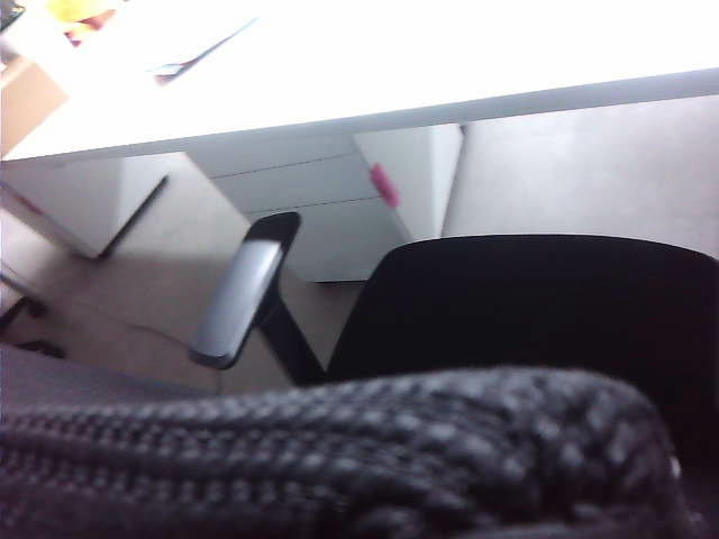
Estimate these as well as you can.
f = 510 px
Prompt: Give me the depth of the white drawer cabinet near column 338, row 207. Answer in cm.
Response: 121.3 centimeters.

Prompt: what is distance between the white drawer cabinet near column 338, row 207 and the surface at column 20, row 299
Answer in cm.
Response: About 162.2 centimeters.

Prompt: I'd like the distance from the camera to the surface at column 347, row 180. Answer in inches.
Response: Close to 44.2 inches.

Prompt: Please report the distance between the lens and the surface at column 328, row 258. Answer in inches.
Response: Close to 56.1 inches.

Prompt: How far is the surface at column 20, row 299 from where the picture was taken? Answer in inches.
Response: Approximately 82.2 inches.

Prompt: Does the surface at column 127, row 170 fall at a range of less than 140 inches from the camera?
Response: yes

